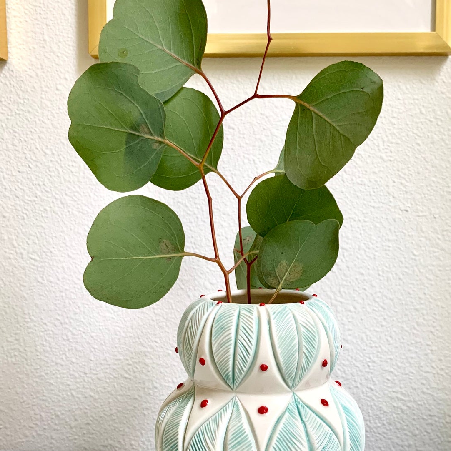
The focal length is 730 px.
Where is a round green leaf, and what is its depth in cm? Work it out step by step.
Pixel: (115, 126)
Opposite edges: (99, 65), (133, 189)
Span in pixels = sqrt((133 - 99)^2 + (189 - 65)^2) = 129 px
Physical span ≈ 7.1 cm
Depth = focal length * physical span / span in pixels = 730 * 7.1 / 129 = 40.2 cm
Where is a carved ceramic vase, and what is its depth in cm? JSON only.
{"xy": [259, 430], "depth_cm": 39.8}
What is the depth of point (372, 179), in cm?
58.6
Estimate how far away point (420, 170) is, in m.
0.583
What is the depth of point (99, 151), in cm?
40.5
